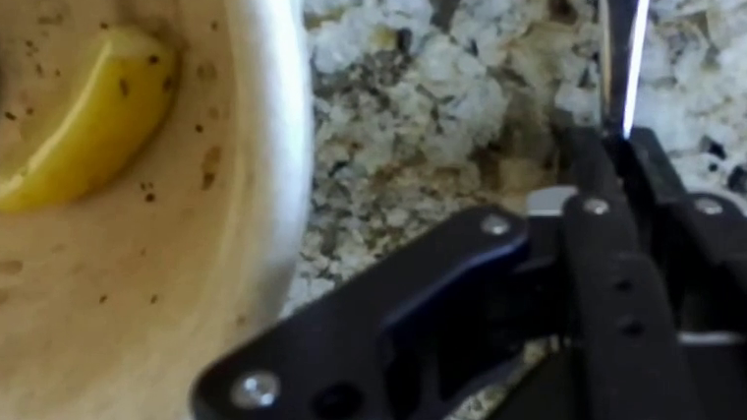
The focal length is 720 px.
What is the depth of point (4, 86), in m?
0.171
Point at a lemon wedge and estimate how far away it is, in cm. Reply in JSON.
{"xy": [72, 156], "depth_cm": 16.2}
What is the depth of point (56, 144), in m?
0.159
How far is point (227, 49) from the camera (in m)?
0.158
